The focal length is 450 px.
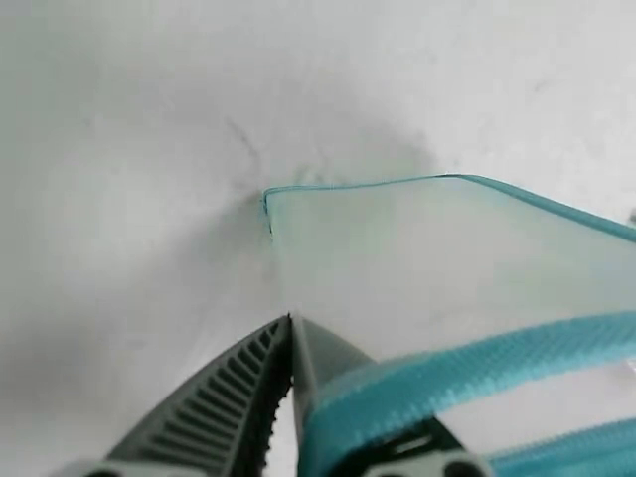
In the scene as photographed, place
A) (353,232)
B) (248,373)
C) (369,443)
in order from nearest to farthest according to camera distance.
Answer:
1. (369,443)
2. (248,373)
3. (353,232)

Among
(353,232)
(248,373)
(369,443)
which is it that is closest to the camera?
(369,443)

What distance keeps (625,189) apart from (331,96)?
0.200m

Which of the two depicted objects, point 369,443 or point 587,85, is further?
point 587,85

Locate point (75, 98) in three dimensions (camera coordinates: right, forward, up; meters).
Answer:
(-0.148, 0.275, 0.088)

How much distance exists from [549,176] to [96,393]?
314mm

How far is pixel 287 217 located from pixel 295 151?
4.6cm

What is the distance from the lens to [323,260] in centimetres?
24.1

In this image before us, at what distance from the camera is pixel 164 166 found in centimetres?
27.8

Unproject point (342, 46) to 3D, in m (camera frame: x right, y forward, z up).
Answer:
(0.015, 0.282, 0.123)

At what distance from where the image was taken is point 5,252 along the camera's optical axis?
27.4 cm

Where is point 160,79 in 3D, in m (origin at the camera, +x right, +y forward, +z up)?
(-0.097, 0.277, 0.100)

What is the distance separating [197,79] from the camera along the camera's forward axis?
278 millimetres

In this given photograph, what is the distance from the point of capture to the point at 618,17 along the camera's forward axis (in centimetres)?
29.2

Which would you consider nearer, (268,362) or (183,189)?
(268,362)

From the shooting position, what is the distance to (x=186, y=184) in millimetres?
278

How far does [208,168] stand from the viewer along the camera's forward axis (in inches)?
10.98

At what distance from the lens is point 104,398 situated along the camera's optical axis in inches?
10.89

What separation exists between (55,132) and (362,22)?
201mm

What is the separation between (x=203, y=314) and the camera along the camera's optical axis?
0.916ft

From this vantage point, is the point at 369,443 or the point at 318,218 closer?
the point at 369,443

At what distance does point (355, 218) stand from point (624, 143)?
0.189 meters

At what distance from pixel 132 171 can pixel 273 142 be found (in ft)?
0.290
